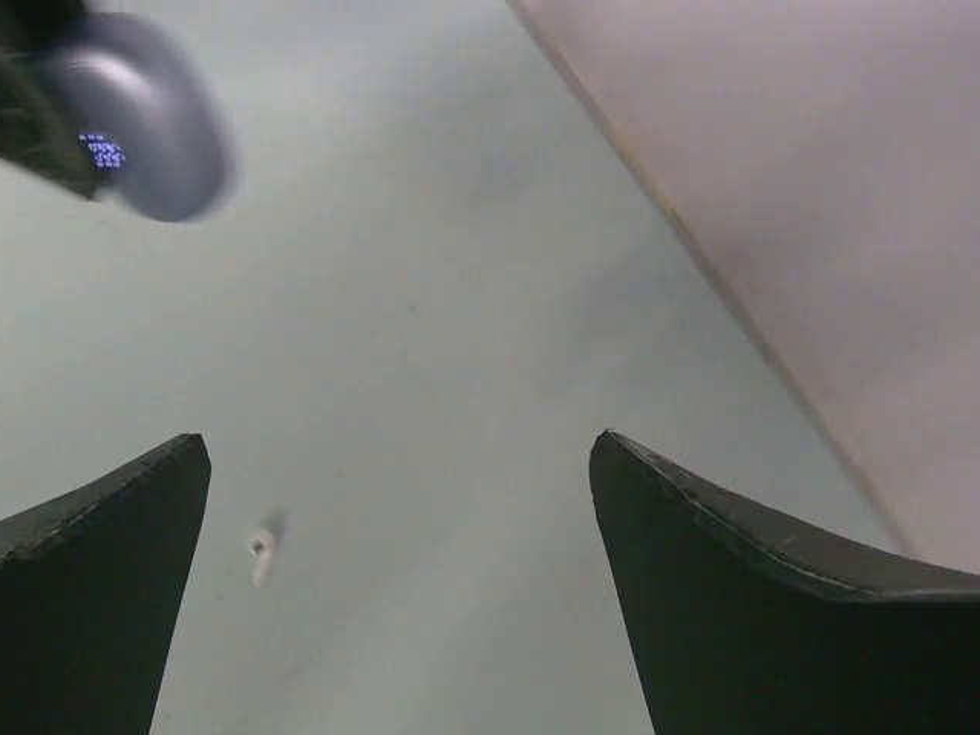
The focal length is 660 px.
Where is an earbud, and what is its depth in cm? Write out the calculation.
Location: (112, 65)
Edges: (104, 138), (196, 82)
Span in pixels = sqrt((196 - 104)^2 + (138 - 82)^2) = 108 px
Actual span: about 3.1 cm
Distance = focal length * actual span / span in pixels = 660 * 3.1 / 108 = 18.9 cm
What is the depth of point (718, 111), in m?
0.508
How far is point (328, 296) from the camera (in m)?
0.455
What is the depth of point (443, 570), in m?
0.428
